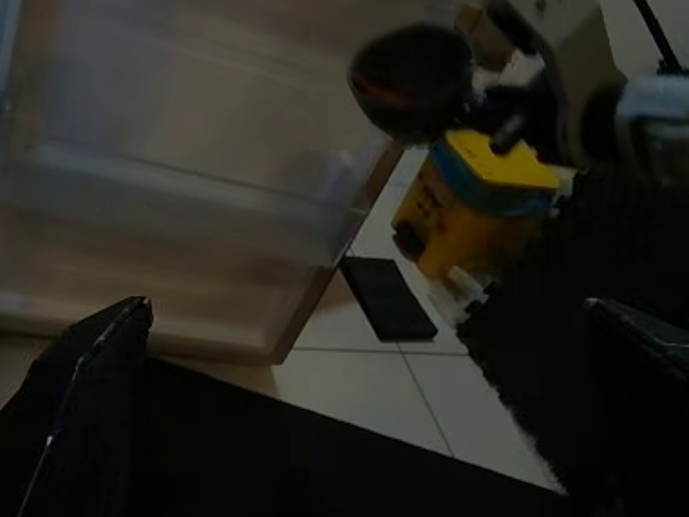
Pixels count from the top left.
Q1. For this image, determine the depth of the spot at (109, 20).
a. 728 mm
b. 452 mm
c. 1175 mm
d. 280 mm
A1. a. 728 mm

Q2. Say which is more distant from the camera: the spot at (498, 114) or the spot at (31, 376).
a. the spot at (498, 114)
b. the spot at (31, 376)
A2. a. the spot at (498, 114)

Q3. How far back from the lens is the spot at (67, 349)?
a. 88 mm
b. 45 mm
A3. a. 88 mm

Q4. how far between the spot at (31, 376) and the spot at (270, 20)
a. 733 mm
b. 1179 mm
c. 456 mm
d. 284 mm
A4. a. 733 mm

Q5. Estimate the camera's range to the spot at (259, 197).
a. 210 mm
b. 907 mm
c. 437 mm
d. 1885 mm
A5. b. 907 mm

Q6. From the spot at (109, 20), how far is the spot at (498, 114)?
a. 229 mm
b. 472 mm
c. 329 mm
A6. b. 472 mm

